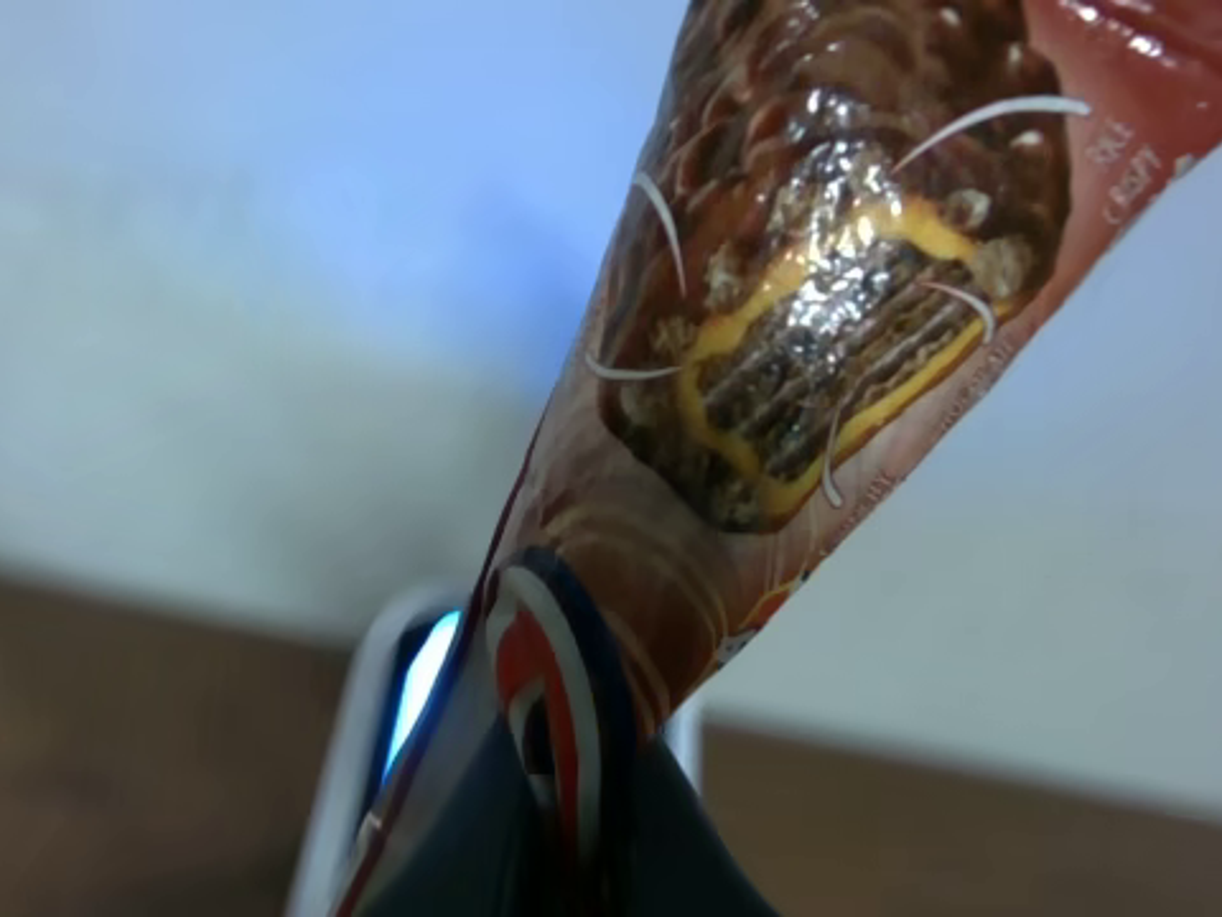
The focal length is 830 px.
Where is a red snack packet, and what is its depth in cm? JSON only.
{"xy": [915, 151], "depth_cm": 6.1}
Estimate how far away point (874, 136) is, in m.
0.062
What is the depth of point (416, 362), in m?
0.214
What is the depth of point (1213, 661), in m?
0.283
